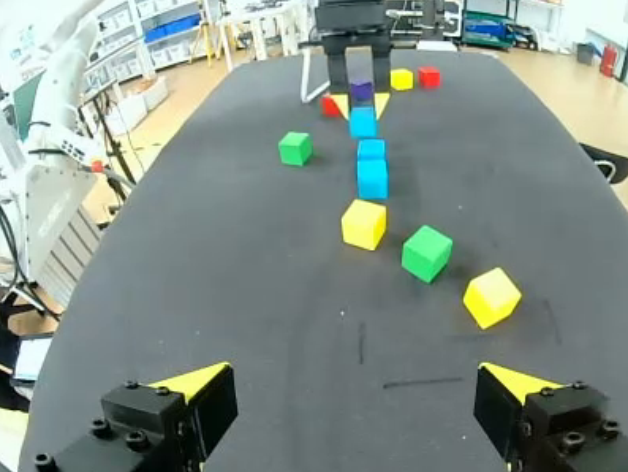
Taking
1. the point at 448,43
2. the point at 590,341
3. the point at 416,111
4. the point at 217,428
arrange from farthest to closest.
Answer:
the point at 448,43 > the point at 416,111 > the point at 590,341 > the point at 217,428

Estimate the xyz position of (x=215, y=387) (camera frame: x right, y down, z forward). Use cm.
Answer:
(-3.3, 4.7, 9.5)

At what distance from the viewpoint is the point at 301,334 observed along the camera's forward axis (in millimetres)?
254

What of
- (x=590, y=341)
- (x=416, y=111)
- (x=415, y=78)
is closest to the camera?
(x=590, y=341)

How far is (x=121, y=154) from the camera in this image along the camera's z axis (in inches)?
54.83

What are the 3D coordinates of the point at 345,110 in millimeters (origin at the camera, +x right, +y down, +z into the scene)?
(34, -152, 383)

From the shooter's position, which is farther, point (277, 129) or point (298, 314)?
point (277, 129)

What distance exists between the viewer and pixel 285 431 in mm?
202

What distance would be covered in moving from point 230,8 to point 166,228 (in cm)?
433.9

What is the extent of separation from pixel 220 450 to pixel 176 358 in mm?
89

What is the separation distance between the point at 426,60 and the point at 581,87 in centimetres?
316.4

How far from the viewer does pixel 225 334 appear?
0.26m

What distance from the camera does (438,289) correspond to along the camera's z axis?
0.859 ft

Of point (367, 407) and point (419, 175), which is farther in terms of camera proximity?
point (419, 175)

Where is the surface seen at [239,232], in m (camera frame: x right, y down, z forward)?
(-0.079, -0.005, 0.347)

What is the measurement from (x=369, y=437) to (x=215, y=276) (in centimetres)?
19.9

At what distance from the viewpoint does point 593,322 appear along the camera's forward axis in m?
0.20

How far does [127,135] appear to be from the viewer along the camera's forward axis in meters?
2.67

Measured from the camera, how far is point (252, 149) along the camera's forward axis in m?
0.46

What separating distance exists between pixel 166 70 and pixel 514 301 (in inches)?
204.55

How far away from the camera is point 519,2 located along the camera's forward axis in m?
3.11

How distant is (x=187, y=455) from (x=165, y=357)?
8.50 inches
